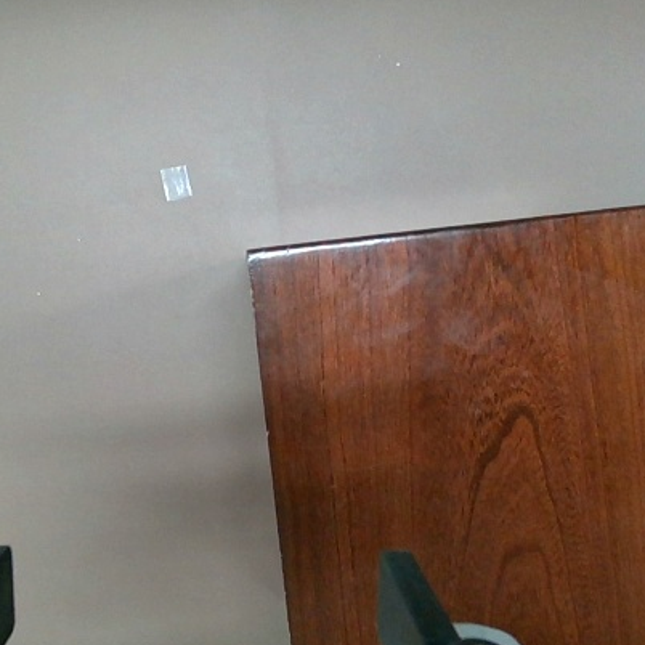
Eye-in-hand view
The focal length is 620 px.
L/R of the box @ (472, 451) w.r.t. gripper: right
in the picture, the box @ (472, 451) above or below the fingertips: above
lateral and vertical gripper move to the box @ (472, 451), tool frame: right: 15.5 cm, then down: 3.2 cm
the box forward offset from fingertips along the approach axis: 21.6 cm
